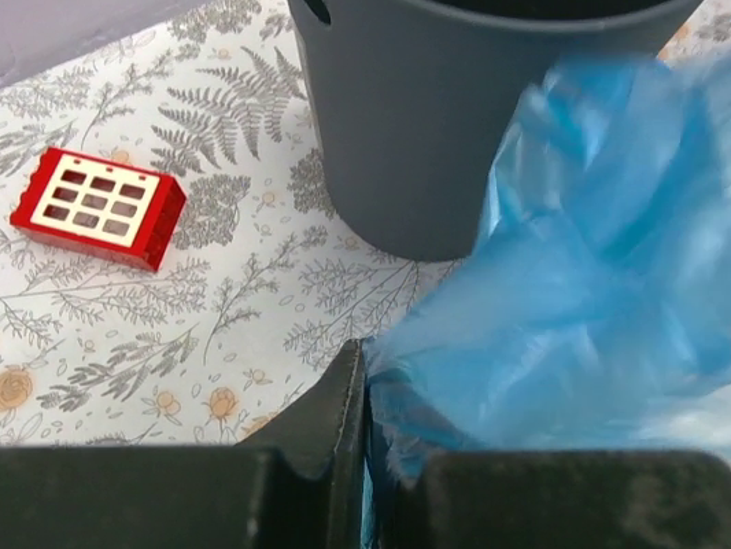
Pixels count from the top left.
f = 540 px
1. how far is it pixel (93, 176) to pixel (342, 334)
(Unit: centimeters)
Somewhere around 20.6 cm.
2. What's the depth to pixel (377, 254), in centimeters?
I'd estimate 40.1 cm.
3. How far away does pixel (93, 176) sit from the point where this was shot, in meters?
0.380 m or so.
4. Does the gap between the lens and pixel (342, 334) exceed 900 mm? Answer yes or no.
No
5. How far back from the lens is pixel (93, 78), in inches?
Looks like 17.6 in.
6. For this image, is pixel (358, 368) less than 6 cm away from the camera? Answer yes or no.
No
